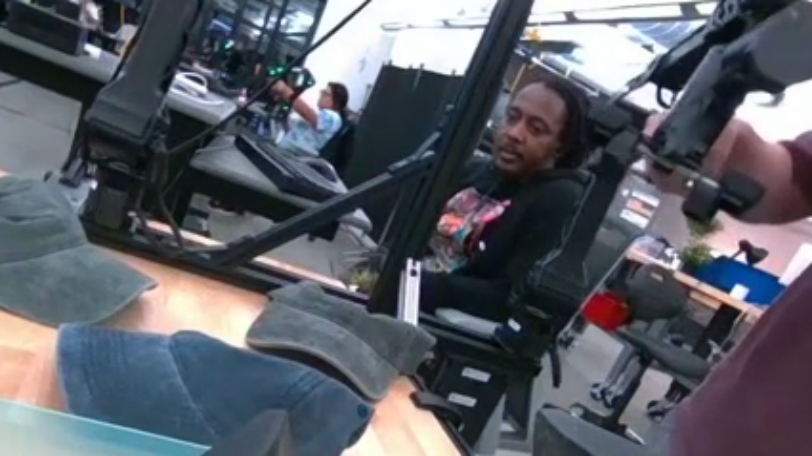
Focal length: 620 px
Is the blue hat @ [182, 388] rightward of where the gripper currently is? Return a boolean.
false

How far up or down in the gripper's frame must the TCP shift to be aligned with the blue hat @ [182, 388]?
It's 12.6 cm down.

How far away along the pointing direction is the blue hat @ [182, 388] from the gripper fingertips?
The blue hat @ [182, 388] is 27.3 cm ahead.

